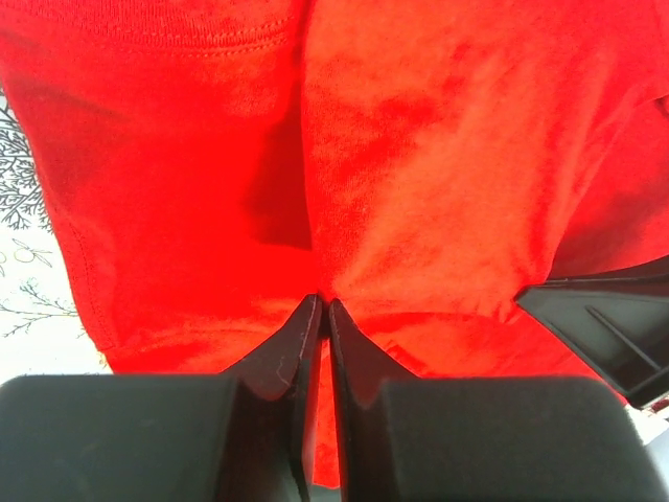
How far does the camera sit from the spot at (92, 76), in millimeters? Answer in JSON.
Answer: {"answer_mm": 125}
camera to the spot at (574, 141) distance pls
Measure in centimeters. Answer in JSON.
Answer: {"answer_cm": 20.4}
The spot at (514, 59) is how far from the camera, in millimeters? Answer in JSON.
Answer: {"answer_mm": 173}
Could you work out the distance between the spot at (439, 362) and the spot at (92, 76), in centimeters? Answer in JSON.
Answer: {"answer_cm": 26.8}
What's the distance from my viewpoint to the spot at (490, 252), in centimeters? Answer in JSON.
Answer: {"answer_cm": 22.6}
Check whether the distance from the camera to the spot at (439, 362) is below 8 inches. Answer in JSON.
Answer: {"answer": false}
